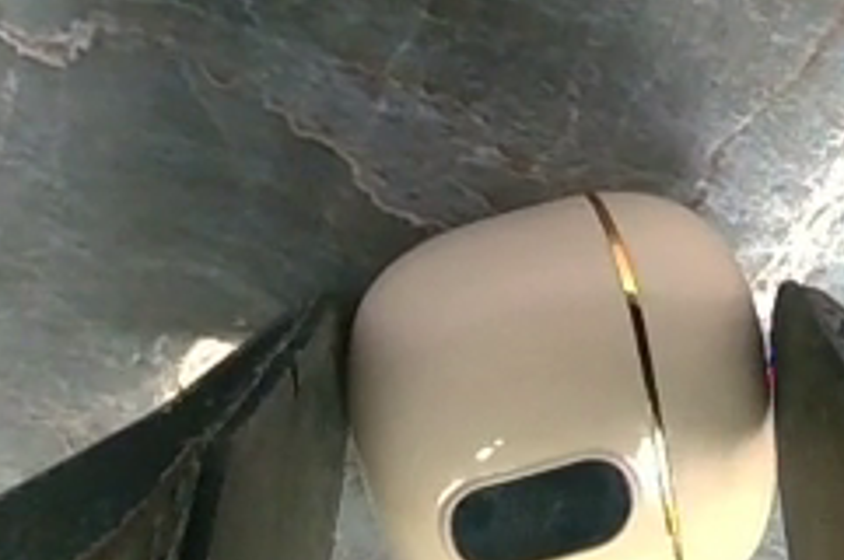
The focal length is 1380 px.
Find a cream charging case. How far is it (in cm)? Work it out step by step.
Pixel: (558, 362)
Opposite edges: (365, 474), (765, 373)
Apparent size = √((765 - 365)² + (474 - 373)²) = 413 px
Real size ≈ 4.2 cm
Distance from the camera = focal length · real size / apparent size = 1380 · 4.2 / 413 = 14.0 cm
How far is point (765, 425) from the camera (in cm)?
14.5
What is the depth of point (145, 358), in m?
0.147
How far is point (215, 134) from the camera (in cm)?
13.8
